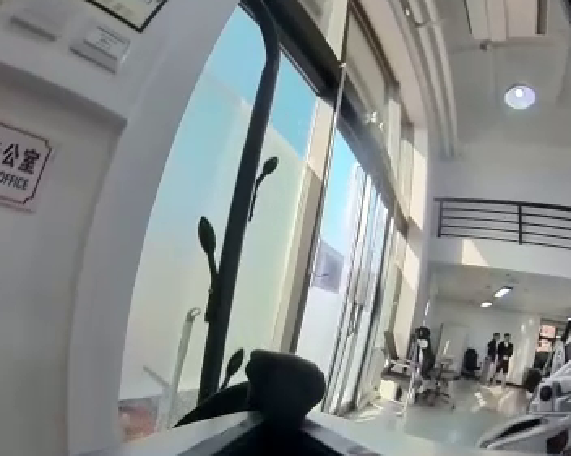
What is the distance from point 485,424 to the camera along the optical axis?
2199 mm

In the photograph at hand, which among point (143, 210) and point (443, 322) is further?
point (443, 322)

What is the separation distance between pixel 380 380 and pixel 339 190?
2694 millimetres

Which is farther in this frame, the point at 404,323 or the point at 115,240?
the point at 404,323

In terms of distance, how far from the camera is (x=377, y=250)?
2.500 meters

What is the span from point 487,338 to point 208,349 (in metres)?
6.400

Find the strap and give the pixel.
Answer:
(281, 382)

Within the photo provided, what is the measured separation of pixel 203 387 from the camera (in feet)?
0.774

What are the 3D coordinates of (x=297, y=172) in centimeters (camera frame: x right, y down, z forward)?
(7.0, -31.9, 144.6)

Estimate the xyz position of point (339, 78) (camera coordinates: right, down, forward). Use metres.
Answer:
(0.372, -1.048, 1.657)

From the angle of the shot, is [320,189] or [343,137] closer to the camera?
[320,189]

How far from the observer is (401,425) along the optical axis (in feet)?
6.503

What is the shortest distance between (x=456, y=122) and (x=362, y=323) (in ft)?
13.664

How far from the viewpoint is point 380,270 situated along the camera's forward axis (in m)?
2.602

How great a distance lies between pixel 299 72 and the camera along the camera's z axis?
1.514m

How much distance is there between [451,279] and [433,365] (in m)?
1.983

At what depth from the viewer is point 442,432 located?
1928 millimetres

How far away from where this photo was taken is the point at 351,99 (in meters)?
1.804
